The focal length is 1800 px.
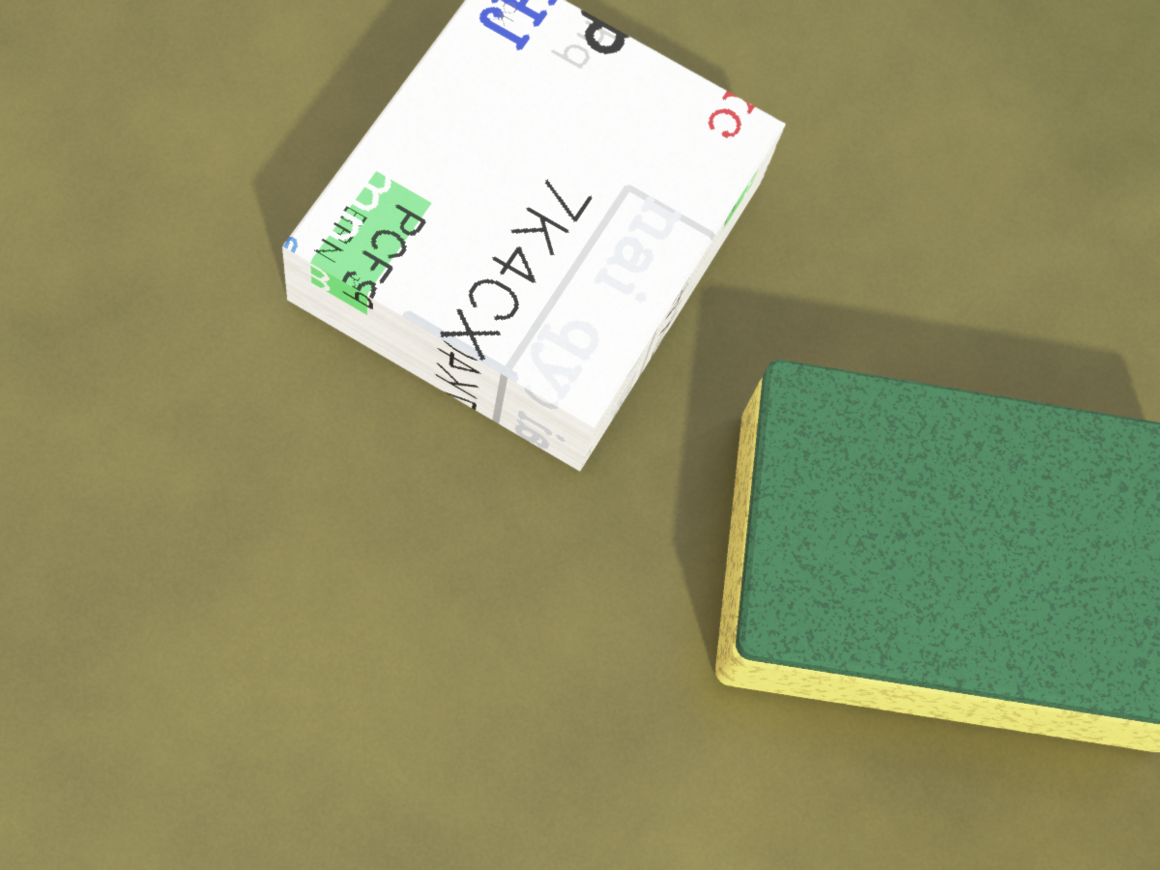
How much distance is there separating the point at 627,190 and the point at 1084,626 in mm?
129

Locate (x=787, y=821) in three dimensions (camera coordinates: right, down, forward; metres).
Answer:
(0.042, 0.078, 0.363)

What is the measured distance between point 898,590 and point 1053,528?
3.6 cm

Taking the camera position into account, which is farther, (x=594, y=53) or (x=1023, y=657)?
(x=594, y=53)

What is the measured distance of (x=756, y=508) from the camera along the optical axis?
356mm

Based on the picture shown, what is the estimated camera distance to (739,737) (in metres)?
0.368

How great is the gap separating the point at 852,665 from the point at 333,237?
135 millimetres

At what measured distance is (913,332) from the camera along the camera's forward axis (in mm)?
406

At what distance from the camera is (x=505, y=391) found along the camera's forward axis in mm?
369

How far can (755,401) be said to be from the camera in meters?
0.375

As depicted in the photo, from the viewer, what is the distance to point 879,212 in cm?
41.6

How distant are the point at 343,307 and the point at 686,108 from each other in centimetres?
8.5

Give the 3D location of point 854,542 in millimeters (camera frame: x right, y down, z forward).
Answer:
(54, 21, 355)

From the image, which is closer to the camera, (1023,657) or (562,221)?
(1023,657)

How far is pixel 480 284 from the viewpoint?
368 millimetres

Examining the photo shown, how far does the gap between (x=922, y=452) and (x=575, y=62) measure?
0.112 meters

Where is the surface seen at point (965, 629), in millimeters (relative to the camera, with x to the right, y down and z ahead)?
(75, 38, 351)

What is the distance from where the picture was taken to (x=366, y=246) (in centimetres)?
36.8

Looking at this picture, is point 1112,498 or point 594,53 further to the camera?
point 594,53

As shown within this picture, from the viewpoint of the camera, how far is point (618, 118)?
38.5cm

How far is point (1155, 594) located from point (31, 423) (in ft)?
0.761
